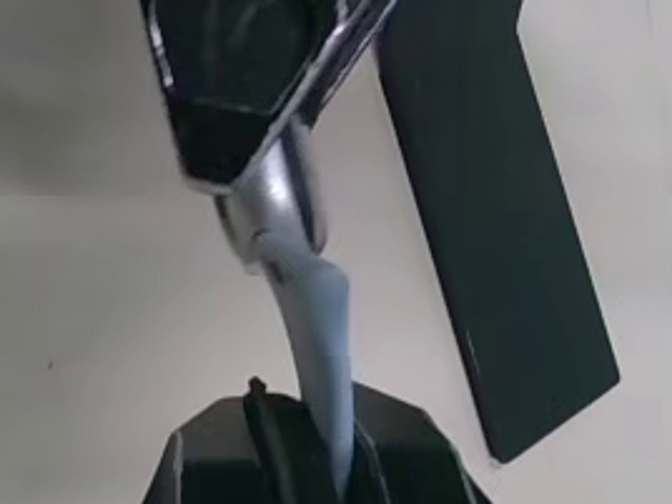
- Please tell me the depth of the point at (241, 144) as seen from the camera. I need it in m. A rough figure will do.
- 0.08 meters
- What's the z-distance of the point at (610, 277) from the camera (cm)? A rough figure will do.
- 27 centimeters
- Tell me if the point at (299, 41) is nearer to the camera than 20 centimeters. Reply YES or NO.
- YES
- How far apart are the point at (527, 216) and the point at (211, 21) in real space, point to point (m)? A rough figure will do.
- 0.17 meters
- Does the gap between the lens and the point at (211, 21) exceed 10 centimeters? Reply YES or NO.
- NO
